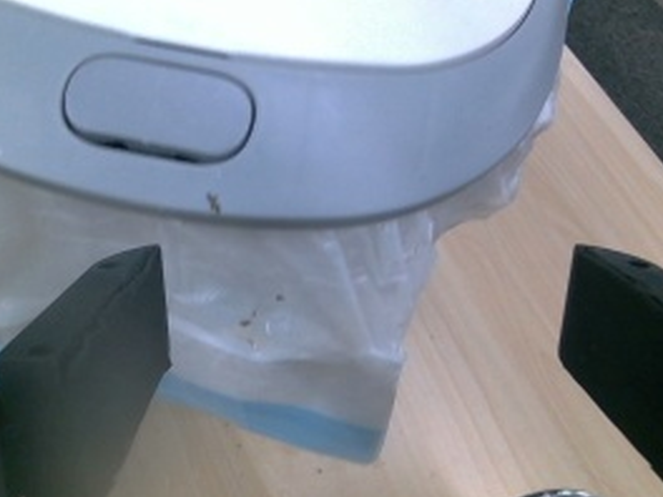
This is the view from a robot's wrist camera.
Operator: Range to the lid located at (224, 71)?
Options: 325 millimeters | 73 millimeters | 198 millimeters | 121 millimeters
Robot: 121 millimeters
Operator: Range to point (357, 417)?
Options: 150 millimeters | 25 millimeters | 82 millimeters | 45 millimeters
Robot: 150 millimeters
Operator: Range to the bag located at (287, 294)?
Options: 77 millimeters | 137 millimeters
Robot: 137 millimeters
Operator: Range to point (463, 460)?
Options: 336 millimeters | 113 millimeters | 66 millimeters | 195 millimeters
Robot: 336 millimeters
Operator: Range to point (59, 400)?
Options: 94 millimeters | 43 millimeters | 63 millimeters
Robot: 63 millimeters
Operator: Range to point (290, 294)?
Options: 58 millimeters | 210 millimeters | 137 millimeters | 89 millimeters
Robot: 137 millimeters
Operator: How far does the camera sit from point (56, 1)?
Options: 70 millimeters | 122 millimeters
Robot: 122 millimeters
